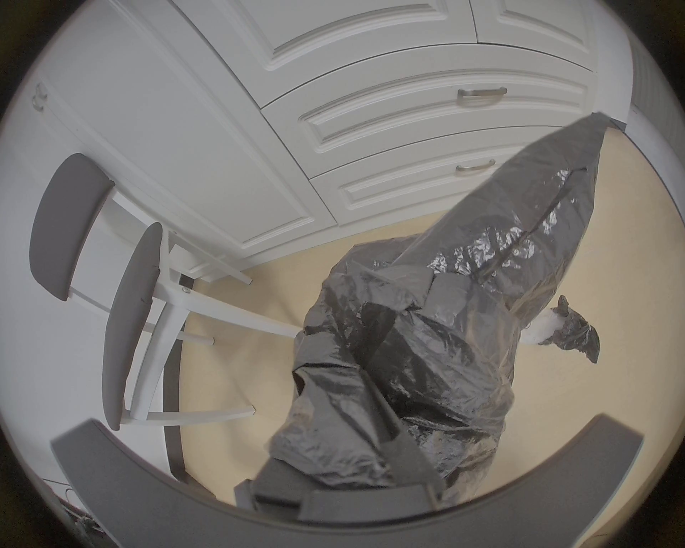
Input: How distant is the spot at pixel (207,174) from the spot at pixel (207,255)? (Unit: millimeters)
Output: Roughly 314 millimetres.
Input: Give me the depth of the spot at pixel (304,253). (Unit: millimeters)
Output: I'd estimate 671 millimetres.
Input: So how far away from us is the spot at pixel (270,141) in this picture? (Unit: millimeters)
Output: I'd say 301 millimetres.
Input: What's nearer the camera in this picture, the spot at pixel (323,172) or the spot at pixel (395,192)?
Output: The spot at pixel (323,172) is closer to the camera.
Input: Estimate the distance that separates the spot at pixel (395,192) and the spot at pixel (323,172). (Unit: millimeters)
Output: Straight line: 194 millimetres.
